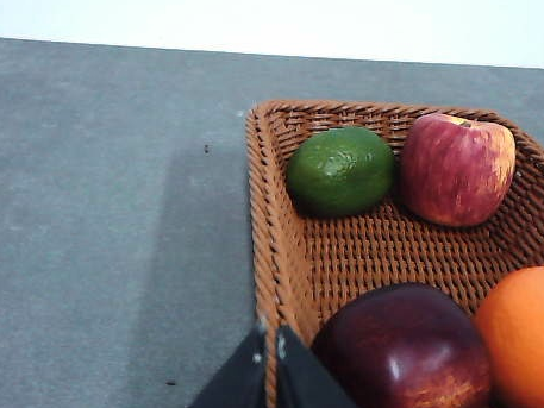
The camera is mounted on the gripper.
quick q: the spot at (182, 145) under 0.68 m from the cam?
Yes.
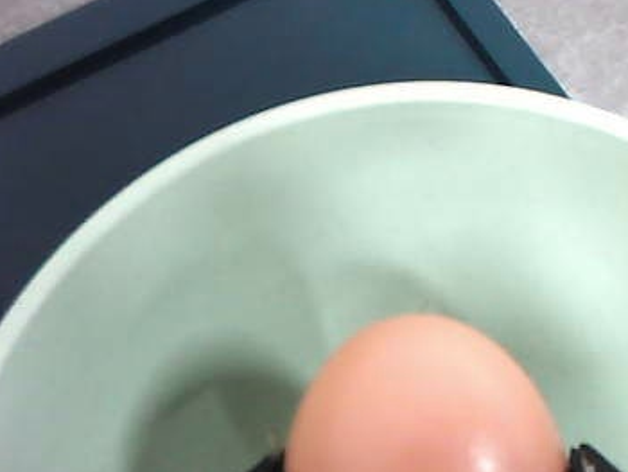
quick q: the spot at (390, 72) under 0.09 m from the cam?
No.
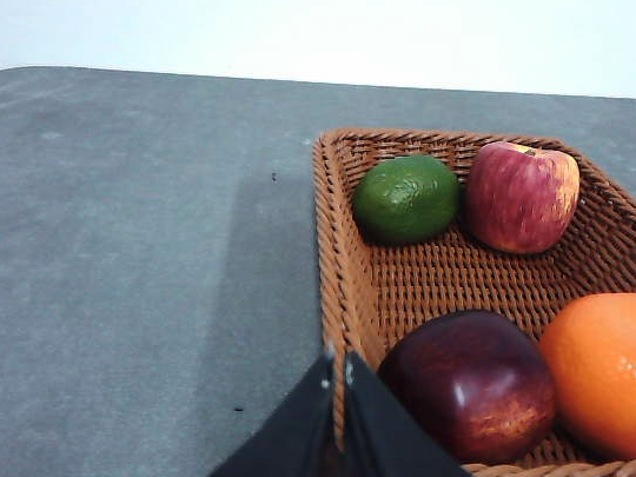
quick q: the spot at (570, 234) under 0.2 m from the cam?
No.
